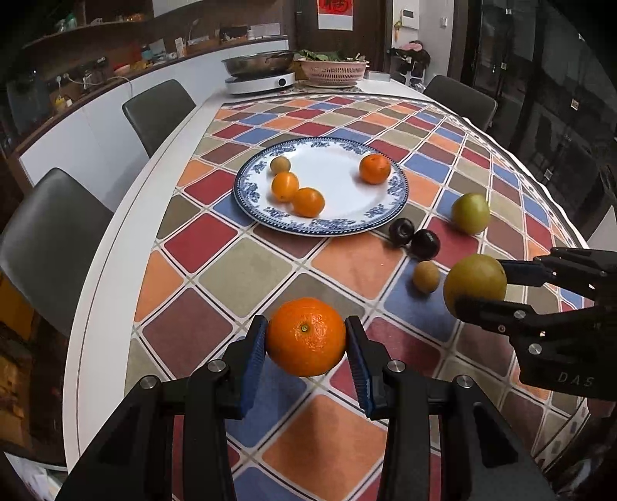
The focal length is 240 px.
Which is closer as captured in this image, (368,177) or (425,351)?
(425,351)

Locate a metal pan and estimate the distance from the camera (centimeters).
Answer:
[260, 73], 58.8 centimeters

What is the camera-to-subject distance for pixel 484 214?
20.4 centimetres

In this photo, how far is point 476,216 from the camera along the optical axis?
0.207 metres

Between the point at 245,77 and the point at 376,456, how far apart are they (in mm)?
937

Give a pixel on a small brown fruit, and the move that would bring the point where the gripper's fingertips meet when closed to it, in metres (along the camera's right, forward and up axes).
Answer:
[425, 276], offset (0.101, 0.052, 0.022)

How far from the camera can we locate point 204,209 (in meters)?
0.276

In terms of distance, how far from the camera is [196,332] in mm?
181

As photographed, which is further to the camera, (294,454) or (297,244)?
(297,244)

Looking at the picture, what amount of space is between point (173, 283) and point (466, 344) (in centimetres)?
28.0

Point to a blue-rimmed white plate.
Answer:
(332, 181)

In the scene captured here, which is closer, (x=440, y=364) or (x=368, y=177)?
(x=440, y=364)

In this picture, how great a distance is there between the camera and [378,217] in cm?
23.4

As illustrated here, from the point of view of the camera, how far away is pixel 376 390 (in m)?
0.066

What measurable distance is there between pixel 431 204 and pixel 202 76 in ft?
6.462

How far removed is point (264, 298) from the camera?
0.200 meters

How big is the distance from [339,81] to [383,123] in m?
0.361

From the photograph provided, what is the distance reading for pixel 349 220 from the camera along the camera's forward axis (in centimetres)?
23.7

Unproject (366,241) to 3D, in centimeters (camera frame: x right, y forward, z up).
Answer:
(6.1, 23.2, 2.1)

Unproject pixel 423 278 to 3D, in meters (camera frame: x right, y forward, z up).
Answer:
(0.099, 0.183, -0.014)

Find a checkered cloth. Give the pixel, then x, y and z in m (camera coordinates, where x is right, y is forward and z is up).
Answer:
(251,278), at (-0.050, 0.212, -0.015)
